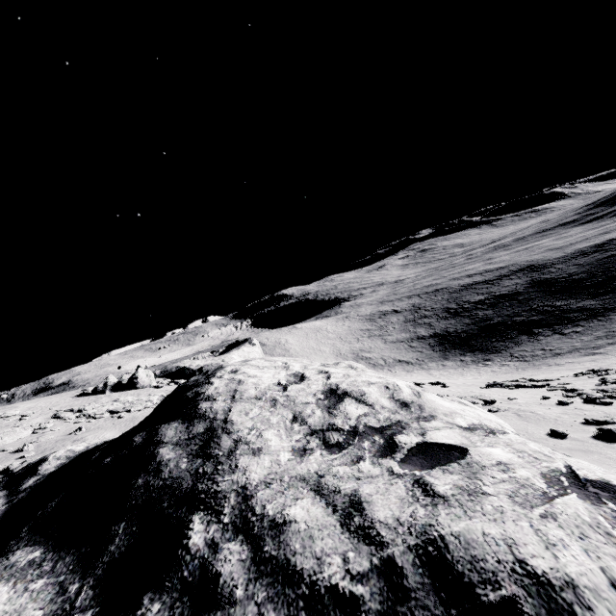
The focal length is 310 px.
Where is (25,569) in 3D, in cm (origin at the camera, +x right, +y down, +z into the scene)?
(-381, 353, 416)

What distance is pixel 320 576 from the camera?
3.14 metres

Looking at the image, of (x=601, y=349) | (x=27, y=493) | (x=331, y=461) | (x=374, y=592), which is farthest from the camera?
(x=601, y=349)

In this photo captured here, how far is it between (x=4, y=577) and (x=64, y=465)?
434 cm

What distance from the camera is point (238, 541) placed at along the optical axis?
3.76 metres

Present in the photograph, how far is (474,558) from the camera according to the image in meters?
2.92

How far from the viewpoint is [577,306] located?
59750 millimetres

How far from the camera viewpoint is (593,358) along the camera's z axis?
38656 millimetres

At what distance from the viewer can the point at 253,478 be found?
179 inches

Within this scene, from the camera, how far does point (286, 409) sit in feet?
20.7

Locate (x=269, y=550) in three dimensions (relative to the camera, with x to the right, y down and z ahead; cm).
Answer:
(-44, 280, 356)

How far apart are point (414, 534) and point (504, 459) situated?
1929 mm

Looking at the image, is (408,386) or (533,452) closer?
(533,452)

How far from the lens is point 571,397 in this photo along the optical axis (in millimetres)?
16594

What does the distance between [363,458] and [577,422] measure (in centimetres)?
1225

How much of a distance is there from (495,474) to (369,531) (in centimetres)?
182

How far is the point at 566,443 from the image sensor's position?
396 inches

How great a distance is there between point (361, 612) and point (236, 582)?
53.6 inches

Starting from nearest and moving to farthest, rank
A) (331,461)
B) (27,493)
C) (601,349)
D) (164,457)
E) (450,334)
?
(331,461) → (164,457) → (27,493) → (601,349) → (450,334)

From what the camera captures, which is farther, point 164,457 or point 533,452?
point 164,457

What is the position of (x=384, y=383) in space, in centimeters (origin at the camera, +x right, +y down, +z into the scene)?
(181, 179, 729)

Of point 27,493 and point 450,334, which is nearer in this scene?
point 27,493

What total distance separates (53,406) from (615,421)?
134 ft
